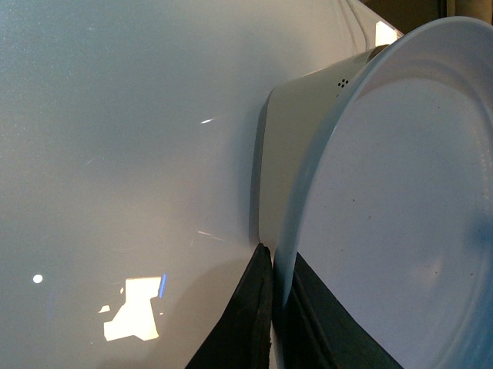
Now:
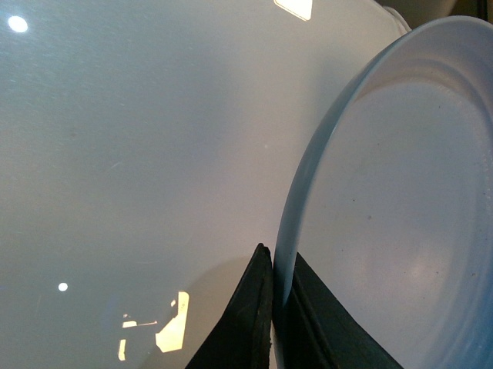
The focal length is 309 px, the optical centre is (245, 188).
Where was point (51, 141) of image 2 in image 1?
out of view
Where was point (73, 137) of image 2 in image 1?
out of view
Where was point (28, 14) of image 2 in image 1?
out of view
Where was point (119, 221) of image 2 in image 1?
out of view
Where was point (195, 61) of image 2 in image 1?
[57, 16]
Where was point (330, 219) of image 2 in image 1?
moved
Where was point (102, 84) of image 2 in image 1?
out of view
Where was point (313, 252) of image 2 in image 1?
moved
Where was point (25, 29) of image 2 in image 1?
out of view
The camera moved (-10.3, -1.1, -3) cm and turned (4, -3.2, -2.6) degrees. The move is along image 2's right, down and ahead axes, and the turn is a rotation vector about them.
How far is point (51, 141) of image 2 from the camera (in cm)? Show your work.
Match in image 1: out of view, so can't triangulate
Depth ≈ 26.9 cm
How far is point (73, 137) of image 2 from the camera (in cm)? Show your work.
Match in image 1: out of view, so can't triangulate
Depth ≈ 27.9 cm
